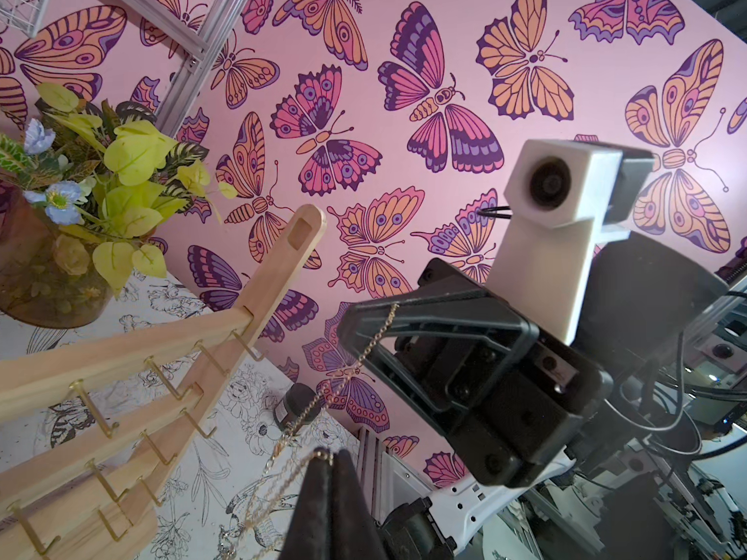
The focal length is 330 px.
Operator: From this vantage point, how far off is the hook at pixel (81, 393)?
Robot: 155 mm
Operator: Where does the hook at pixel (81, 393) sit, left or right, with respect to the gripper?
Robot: left
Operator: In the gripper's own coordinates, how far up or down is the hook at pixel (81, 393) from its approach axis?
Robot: 26 mm down
